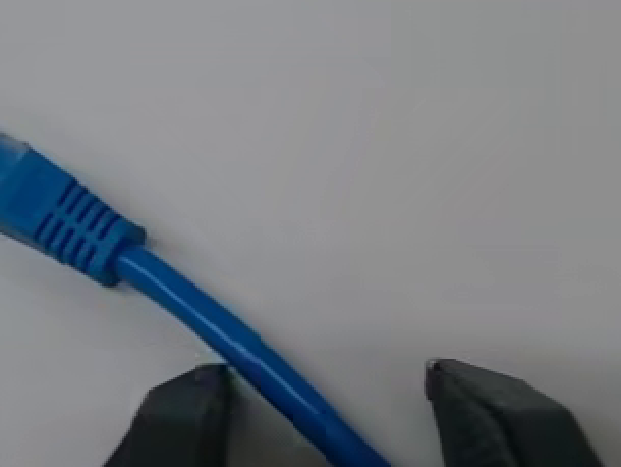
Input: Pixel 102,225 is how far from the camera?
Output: 102 mm.
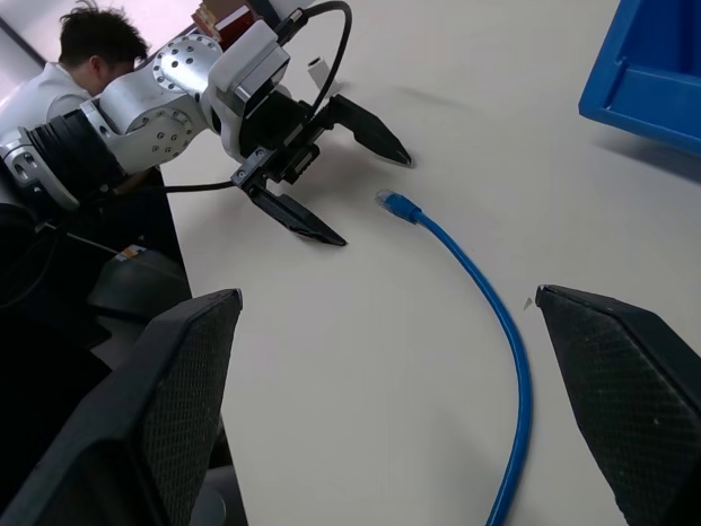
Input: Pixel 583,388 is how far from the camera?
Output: 83 mm.
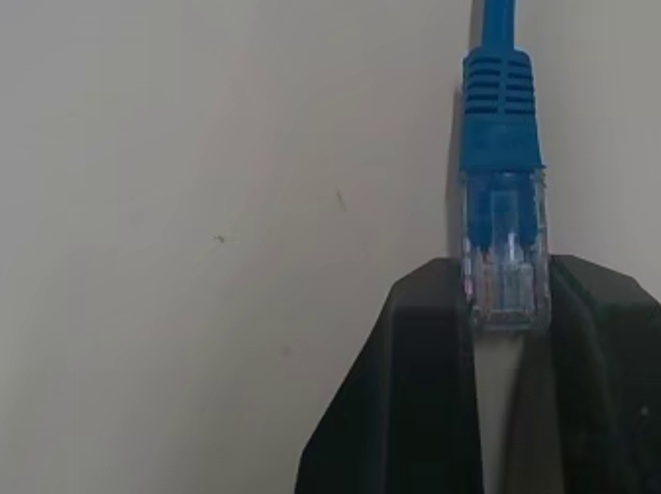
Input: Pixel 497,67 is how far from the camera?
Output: 103 mm.
